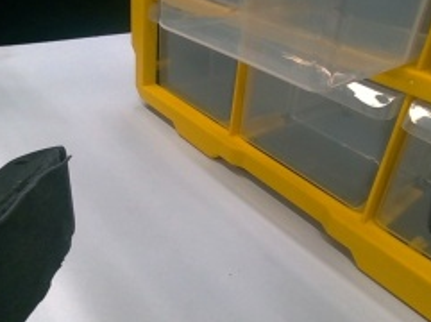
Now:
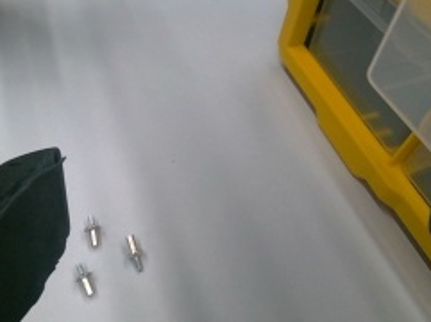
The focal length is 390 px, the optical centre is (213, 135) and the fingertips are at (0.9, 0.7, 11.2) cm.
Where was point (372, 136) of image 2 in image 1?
[214, 122]
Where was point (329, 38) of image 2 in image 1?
[174, 75]
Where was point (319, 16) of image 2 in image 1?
[161, 60]
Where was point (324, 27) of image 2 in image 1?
[168, 69]
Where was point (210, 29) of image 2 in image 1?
[80, 93]
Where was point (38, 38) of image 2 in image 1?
out of view
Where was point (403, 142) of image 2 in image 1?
[234, 116]
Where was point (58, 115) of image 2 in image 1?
out of view
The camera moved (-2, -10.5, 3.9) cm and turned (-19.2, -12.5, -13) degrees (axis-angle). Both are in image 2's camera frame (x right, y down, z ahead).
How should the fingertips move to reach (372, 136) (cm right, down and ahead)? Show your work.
Match in image 1: (214, 122)
Lens distortion: small
With the camera's turn undone = (214, 122) rotated by (19.2, 12.5, 13) degrees = (323, -6)
Shift in y = -6 - 136 = -142 px
Pixels from centre = -6 - 135 = -141 px
Depth = (focal length * move down - pixels from centre * move ahead) / shift = (390 * (-10.5) - (-141) * 3.9) / (-142) = (-4095 - (-549.9)) / (-142) = -3545.1 / (-142) = 25.0 cm
Right of the camera = (x - centre x) * depth / focal length = (372 - 213) * 25.0 / 390 = 10.2 cm
Down from the camera = (y - centre y) * depth / focal length = (136 - 135) * 25.0 / 390 = 0.1 cm
From the fingertips = (right, down, depth) - fingertips = (10.2, 0.1, 25.0) - (0.9, 0.7, 11.2) = (9.3, -0.6, 13.8) cm
Would closing now pinch that exact spot? no
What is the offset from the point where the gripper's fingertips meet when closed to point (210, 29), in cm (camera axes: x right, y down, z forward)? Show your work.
Match in image 1: (80, 93)
Lens distortion: small
With the camera's turn undone = (80, 93) rotated by (19.2, 12.5, 13) degrees = (190, -66)
Shift in y = -66 - 29 = -95 px
Pixels from centre = -66 - 135 = -201 px
Depth = (focal length * move down - pixels from centre * move ahead) / shift = (390 * (-10.5) - (-201) * 3.9) / (-95) = (-4095 - (-783.9)) / (-95) = -3311.1 / (-95) = 34.9 cm
Right of the camera = (x - centre x) * depth / focal length = (210 - 213) * 34.9 / 390 = -0.3 cm
Down from the camera = (y - centre y) * depth / focal length = (29 - 135) * 34.9 / 390 = -9.5 cm
From the fingertips = (right, down, depth) - fingertips = (-0.3, -9.5, 34.9) - (0.9, 0.7, 11.2) = (-1.2, -10.2, 23.7) cm
Would closing now pinch that exact spot? no
